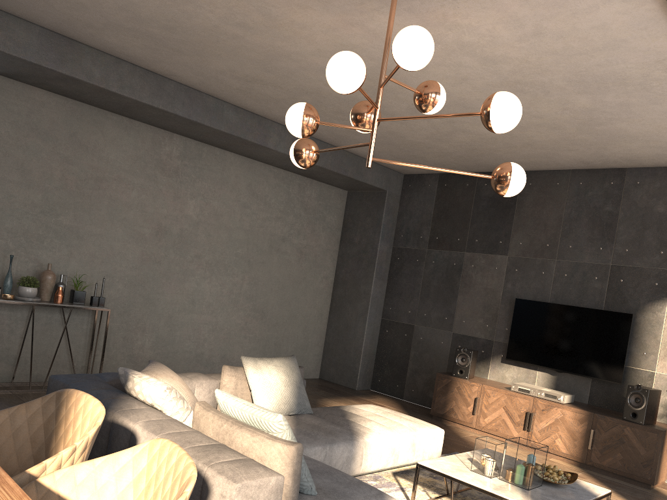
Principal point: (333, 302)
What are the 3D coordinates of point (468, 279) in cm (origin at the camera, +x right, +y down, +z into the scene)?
(168, -29, 717)

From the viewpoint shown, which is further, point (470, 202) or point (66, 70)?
point (470, 202)

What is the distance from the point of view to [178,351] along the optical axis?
6668 mm

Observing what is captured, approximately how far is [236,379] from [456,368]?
3.24 meters

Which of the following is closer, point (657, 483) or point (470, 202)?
point (657, 483)

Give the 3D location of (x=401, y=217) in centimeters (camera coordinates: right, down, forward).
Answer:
(94, -118, 798)

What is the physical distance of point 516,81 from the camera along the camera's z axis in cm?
419

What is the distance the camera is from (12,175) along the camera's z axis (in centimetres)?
520

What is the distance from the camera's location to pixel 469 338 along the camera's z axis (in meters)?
7.09

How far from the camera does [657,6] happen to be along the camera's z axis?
2957 mm

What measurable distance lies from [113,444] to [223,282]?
13.9 ft

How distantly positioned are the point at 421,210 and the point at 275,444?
577 cm

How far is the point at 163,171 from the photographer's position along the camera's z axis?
6.24 meters

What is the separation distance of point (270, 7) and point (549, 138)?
9.93 ft

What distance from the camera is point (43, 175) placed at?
5.39m

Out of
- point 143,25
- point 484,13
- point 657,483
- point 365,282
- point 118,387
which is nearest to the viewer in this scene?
point 484,13

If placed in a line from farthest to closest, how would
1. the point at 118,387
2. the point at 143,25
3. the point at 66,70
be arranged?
the point at 66,70
the point at 143,25
the point at 118,387

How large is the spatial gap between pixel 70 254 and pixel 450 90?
3.88 meters

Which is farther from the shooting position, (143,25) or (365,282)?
(365,282)

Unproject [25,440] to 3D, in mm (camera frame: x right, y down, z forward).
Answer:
(-1183, 530, 2212)

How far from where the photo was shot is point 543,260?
21.4ft

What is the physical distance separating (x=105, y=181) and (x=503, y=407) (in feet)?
15.6

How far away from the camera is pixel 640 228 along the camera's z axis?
230 inches
